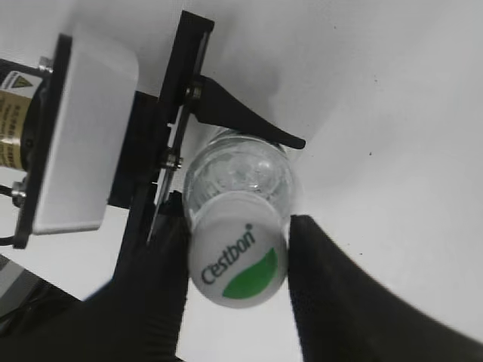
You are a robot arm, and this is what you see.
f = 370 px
Question: I need the width of the white cap. (Unit: inches) Answer in JSON.
Answer: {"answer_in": 1.1}

Question: I want to know how far the white cap is from the camera. (Unit: inches) Answer in JSON.
Answer: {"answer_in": 4.3}

